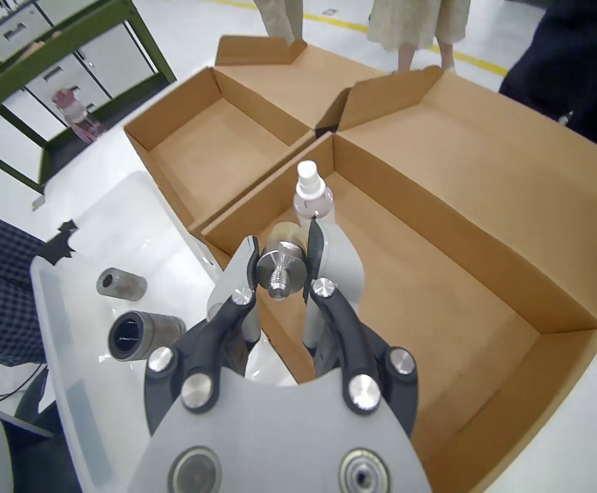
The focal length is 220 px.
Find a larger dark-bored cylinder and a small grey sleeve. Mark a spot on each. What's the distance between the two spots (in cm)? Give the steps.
Larger dark-bored cylinder: pixel (141, 333), depth ≈ 22.6 cm
Small grey sleeve: pixel (122, 282), depth ≈ 29.3 cm
Difference across the image ≈ 8.0 cm
Depth difference = 29.3 − 22.6 = 6.7 cm
Distance = √(difference across the image² + depth difference²) = √(8.0² + 6.7²) = 10.4 cm
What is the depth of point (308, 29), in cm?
178.8
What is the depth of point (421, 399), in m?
0.20
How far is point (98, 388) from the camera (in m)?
0.28
